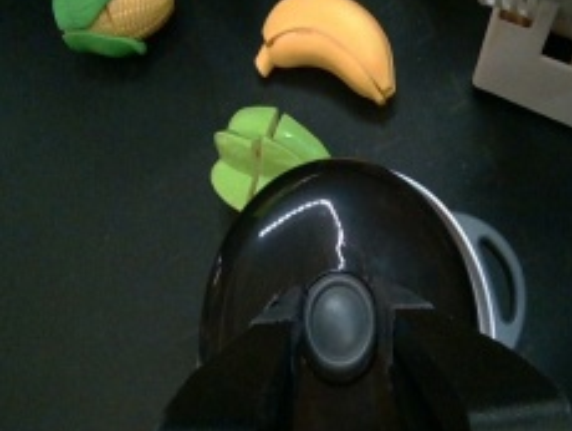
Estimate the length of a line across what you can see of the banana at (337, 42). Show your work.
Physical size: about 7.8 cm
Endpoints: (265, 25), (391, 55)
Size in the image = sqrt((391 - 265)^2 + (55 - 25)^2) = 130 px
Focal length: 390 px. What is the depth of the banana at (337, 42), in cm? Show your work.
Depth = focal length * physical size / size in the image = 390 * 7.8 / 130 = 23.4 cm
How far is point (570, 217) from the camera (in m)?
0.201
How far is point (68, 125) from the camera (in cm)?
27.0
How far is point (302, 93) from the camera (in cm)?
24.4
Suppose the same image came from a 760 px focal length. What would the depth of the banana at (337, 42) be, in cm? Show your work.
Depth = focal length * physical size / size in the image = 760 * 7.8 / 130 = 45.6 cm
